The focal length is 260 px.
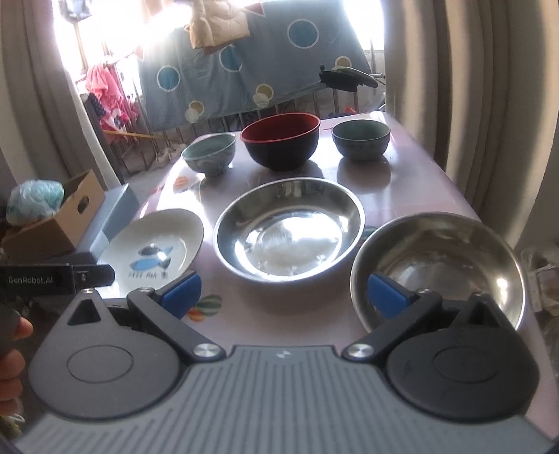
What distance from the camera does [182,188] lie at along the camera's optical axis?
1.736 feet

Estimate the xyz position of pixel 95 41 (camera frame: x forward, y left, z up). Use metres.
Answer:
(1.586, 1.784, 1.644)

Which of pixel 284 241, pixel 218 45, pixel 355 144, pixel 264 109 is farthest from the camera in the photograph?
pixel 264 109

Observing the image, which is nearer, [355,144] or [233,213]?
[233,213]

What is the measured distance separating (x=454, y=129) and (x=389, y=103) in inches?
9.39

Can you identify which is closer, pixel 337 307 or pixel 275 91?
pixel 337 307

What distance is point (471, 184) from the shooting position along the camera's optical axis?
747mm

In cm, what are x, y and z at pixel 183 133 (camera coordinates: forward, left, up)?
(205.8, 85.1, 69.2)

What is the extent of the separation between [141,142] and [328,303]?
2.380 m

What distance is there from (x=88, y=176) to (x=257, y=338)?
792 millimetres

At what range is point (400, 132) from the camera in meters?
0.565

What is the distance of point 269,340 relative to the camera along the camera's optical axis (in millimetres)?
247

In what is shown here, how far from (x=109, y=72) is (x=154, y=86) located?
547mm

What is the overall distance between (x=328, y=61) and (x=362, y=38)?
0.300m

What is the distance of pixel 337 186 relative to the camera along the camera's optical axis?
0.352m

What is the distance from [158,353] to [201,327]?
0.248 m

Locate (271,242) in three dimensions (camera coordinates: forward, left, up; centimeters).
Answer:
(35.2, 1.7, -3.7)

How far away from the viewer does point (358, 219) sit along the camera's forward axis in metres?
0.311

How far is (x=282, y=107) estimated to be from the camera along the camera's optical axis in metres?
1.824

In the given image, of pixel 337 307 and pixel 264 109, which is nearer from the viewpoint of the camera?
pixel 337 307

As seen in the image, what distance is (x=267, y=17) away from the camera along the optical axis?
1.372 metres

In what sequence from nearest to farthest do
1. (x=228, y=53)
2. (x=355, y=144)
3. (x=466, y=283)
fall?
(x=466, y=283), (x=355, y=144), (x=228, y=53)

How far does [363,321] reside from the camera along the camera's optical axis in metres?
0.209
